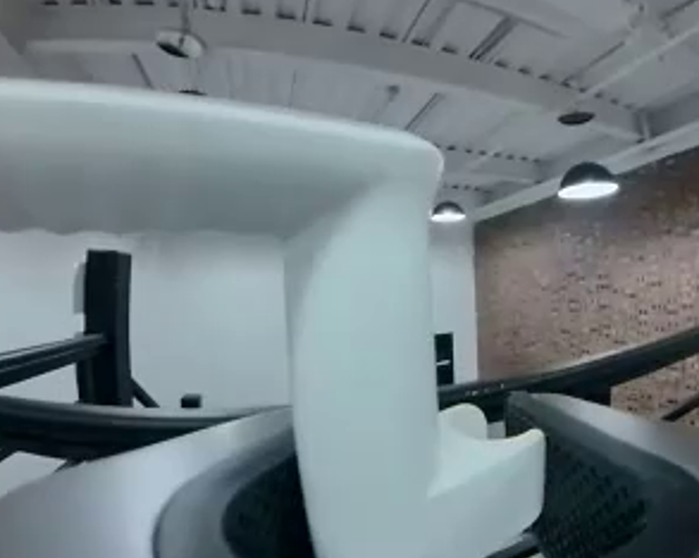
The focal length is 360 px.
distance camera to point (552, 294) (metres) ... 4.66
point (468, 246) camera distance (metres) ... 6.55
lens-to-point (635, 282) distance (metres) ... 3.27
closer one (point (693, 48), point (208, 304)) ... point (693, 48)
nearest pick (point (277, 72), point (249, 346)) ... point (277, 72)
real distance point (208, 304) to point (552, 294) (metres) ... 5.11
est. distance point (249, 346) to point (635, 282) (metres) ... 5.39
